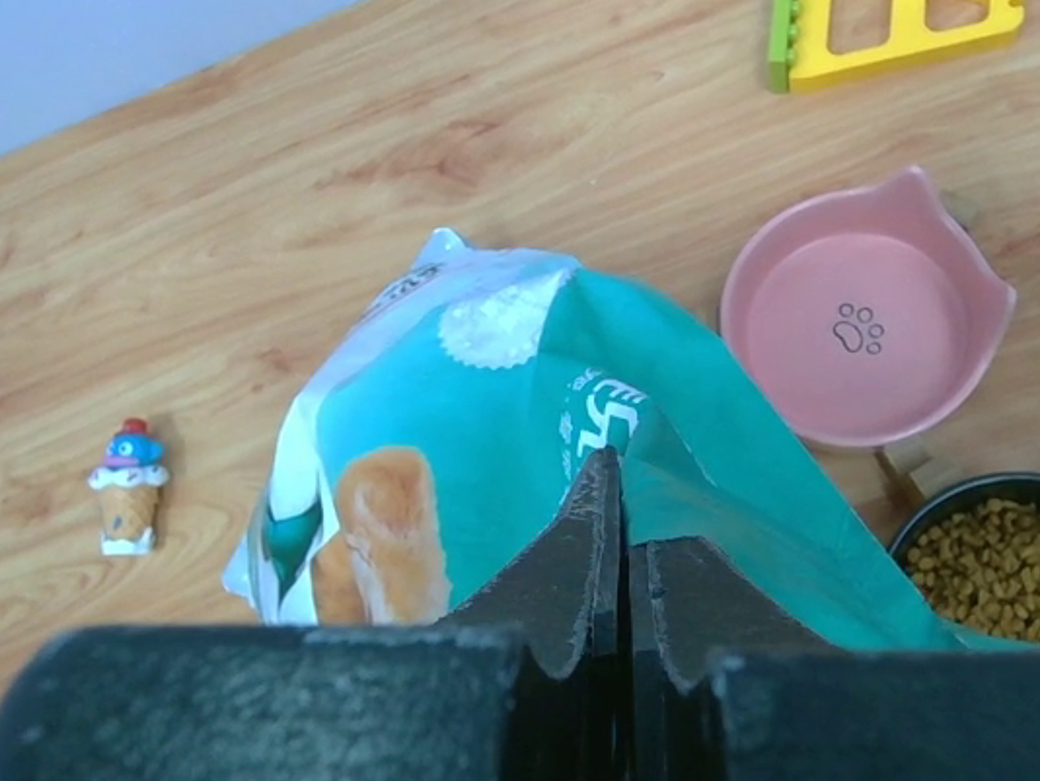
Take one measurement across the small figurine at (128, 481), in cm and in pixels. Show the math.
Physical span ≈ 7.8 cm
Endpoints: (128, 419), (128, 554)
Apparent span = 554 − 419 = 135 px
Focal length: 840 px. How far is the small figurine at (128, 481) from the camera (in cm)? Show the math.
Depth = focal length × physical span ÷ apparent span = 840 × 7.8 ÷ 135 = 48.5 cm
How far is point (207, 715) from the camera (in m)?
0.032
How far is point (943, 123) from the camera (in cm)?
46.4
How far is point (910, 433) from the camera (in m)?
0.375
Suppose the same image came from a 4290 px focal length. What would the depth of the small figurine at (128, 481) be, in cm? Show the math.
Depth = focal length × physical span ÷ apparent span = 4290 × 7.8 ÷ 135 = 247.9 cm
